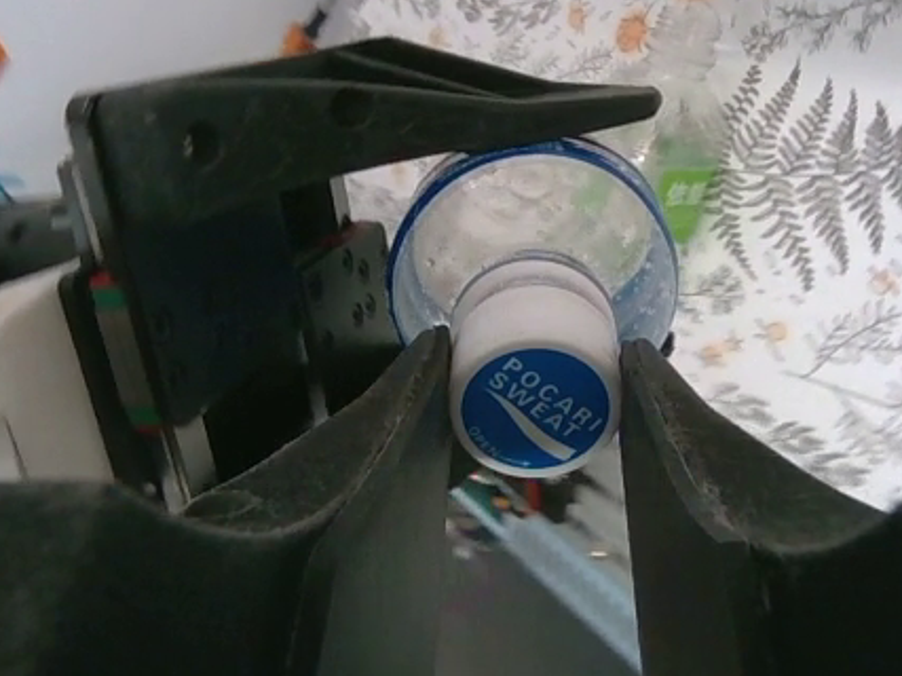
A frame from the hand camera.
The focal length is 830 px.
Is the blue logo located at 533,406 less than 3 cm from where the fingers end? yes
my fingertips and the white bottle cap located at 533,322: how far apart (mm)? 20 mm
